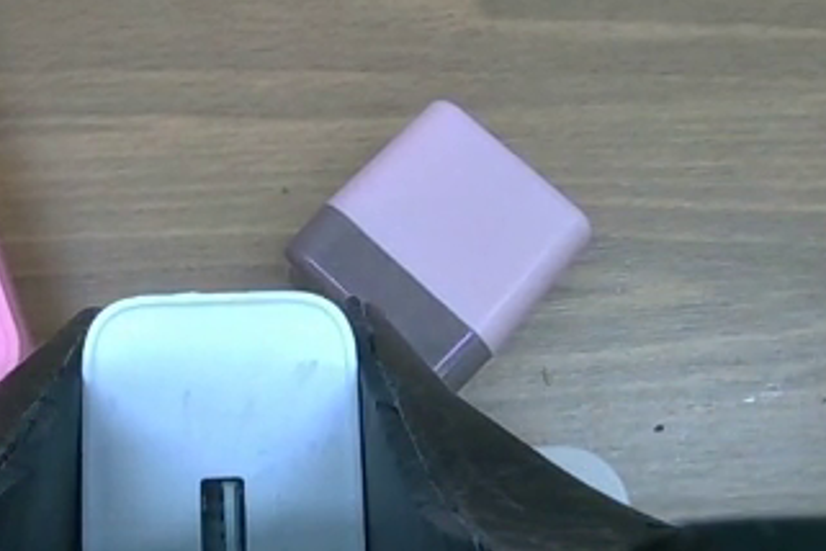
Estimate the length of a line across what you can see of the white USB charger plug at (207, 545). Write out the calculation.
Real size ≈ 3.0 cm
Edges: (83, 550), (361, 541)
Size in pixels = √((361 - 83)² + (550 - 541)²) = 278 px
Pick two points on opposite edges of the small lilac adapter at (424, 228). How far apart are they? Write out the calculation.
Real size ≈ 3.8 cm
Edges: (359, 174), (528, 313)
Size in pixels = √((528 - 359)² + (313 - 174)²) = 219 px
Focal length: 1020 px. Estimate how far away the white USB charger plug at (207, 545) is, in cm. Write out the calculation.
Depth = focal length × real size / size in pixels = 1020 × 3.0 / 278 = 11.0 cm
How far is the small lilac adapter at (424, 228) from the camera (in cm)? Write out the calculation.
Depth = focal length × real size / size in pixels = 1020 × 3.8 / 219 = 17.7 cm
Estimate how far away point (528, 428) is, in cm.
19.3
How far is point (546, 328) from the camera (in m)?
0.197
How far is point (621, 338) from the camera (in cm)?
19.6
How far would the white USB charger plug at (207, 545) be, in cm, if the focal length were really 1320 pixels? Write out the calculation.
Depth = focal length × real size / size in pixels = 1320 × 3.0 / 278 = 14.2 cm
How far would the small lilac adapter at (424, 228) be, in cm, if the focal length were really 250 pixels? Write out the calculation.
Depth = focal length × real size / size in pixels = 250 × 3.8 / 219 = 4.3 cm
